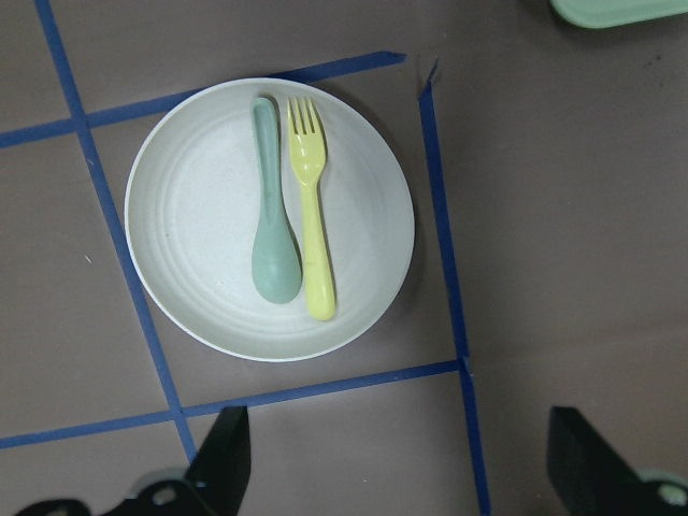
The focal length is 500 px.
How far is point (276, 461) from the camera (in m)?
0.436
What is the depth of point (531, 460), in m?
0.436
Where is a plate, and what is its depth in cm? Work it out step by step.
Location: (191, 204)
Edge pixels: (125, 219), (413, 219)
Apparent size = 413 - 125 = 288 px
Real size ≈ 20.3 cm
Distance = focal length · real size / apparent size = 500 · 20.3 / 288 = 35.2 cm
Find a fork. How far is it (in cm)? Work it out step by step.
Location: (306, 139)
Edge pixels: (304, 99), (318, 318)
Apparent size = √((318 - 304)² + (318 - 99)²) = 219 px
Real size ≈ 15.9 cm
Distance = focal length · real size / apparent size = 500 · 15.9 / 219 = 36.3 cm
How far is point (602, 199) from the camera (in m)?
0.369
